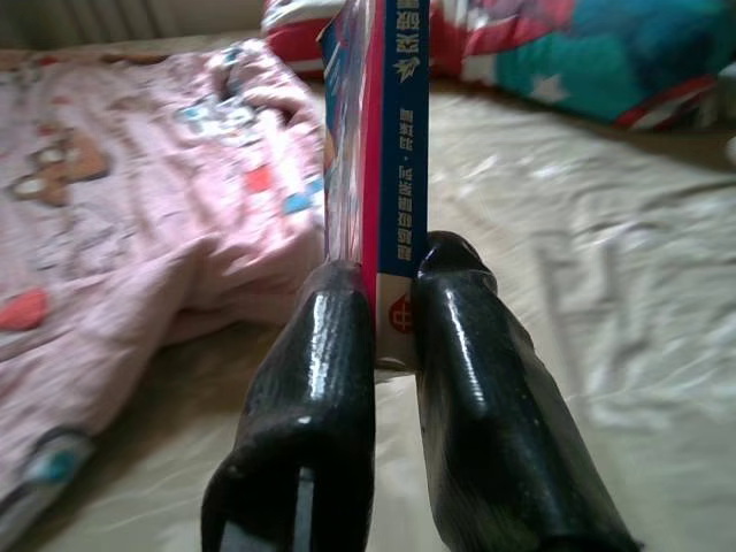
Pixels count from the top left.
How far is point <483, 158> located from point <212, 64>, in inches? 23.5 inches
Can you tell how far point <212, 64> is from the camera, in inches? 37.3 inches
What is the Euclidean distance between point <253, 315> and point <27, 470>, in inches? 9.1 inches
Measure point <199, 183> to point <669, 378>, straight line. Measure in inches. 25.9 inches
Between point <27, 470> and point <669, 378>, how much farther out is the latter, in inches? 2.9 inches
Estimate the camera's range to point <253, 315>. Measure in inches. 19.8 inches
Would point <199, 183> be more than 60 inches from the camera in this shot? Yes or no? no
